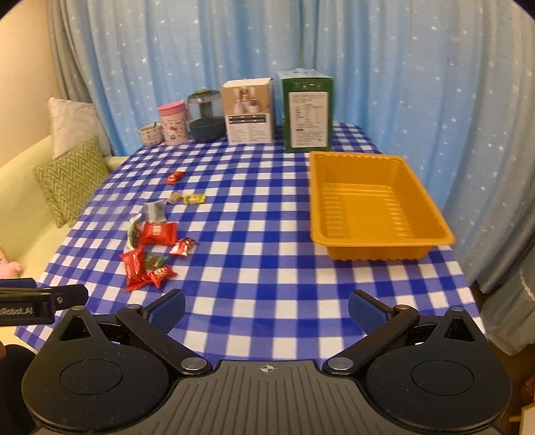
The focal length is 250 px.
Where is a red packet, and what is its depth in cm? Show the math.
Pixel: (153, 233)
Edge pixels: (158, 223), (158, 244)
Apparent size = 244 − 223 = 21 px
Actual size ≈ 3.6 cm
Depth = focal length × actual size / apparent size = 250 × 3.6 / 21 = 42.9 cm
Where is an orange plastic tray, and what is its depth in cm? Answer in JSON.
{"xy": [372, 209], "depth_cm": 44.8}
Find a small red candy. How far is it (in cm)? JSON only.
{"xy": [162, 274], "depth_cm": 34.8}
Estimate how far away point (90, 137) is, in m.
1.067
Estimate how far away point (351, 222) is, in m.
0.426
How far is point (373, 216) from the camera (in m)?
0.433
